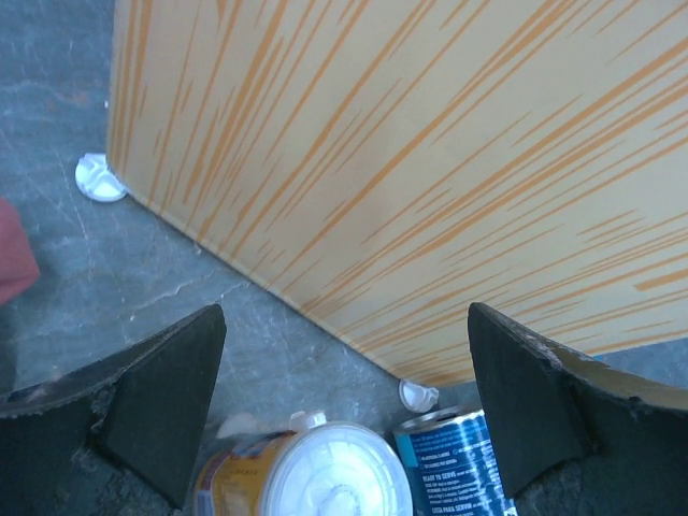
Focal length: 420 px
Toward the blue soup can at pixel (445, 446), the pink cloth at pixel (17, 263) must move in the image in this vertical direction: down.
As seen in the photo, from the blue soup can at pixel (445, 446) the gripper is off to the left.
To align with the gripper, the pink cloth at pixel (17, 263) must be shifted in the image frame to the right.
